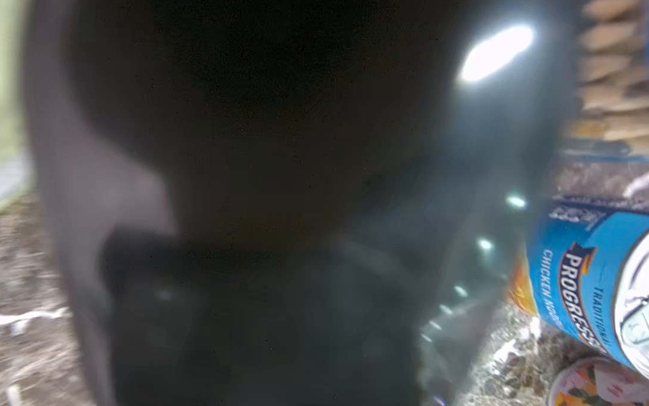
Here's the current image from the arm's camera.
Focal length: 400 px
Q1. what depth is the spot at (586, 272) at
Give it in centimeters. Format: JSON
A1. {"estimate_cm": 23.4}

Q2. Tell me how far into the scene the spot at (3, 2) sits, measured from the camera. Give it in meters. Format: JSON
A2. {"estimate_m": 0.237}

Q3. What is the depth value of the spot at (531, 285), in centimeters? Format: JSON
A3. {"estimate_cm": 26.9}

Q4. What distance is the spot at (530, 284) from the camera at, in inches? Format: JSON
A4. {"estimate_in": 10.6}

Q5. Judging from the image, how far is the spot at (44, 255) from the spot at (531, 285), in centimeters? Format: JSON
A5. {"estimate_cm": 32.6}

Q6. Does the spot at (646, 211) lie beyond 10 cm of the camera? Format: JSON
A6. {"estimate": true}

